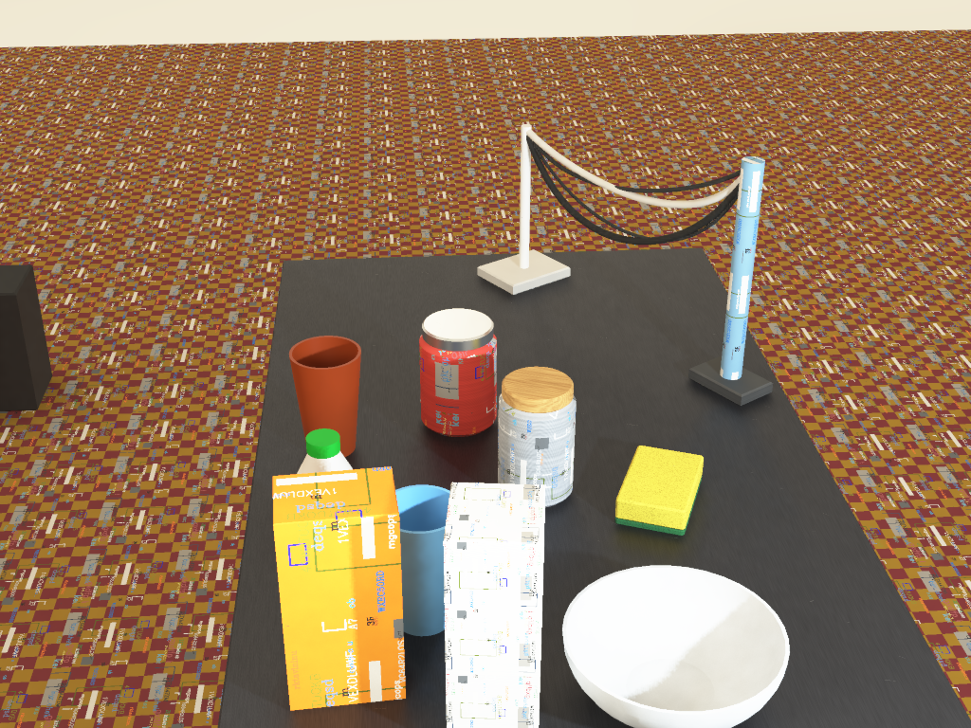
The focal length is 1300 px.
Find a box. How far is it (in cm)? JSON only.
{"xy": [339, 586], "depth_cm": 97.6}
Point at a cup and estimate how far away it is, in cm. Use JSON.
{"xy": [328, 386], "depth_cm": 129.7}
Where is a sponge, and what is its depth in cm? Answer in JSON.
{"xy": [659, 490], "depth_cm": 124.9}
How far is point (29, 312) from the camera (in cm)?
272.6
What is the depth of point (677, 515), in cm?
122.3
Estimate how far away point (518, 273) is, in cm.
172.4
